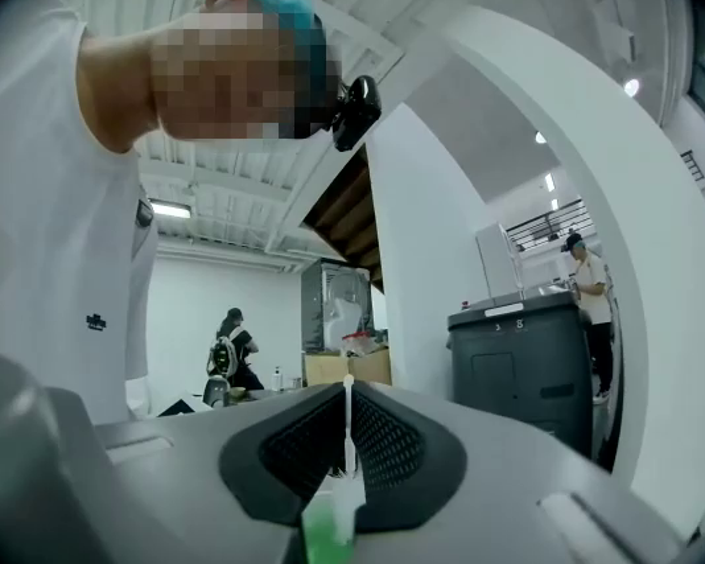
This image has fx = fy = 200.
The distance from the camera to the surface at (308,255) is three hundred twenty-seven centimetres.
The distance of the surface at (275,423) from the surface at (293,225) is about two hundred sixty centimetres.
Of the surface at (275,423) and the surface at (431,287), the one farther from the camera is the surface at (431,287).
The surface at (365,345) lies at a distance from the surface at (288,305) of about two hundred fifty-nine centimetres.
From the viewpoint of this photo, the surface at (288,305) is three hundred sixty-one centimetres away.
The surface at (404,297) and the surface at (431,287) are twenty-six centimetres apart.
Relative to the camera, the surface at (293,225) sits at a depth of two hundred forty-four centimetres.
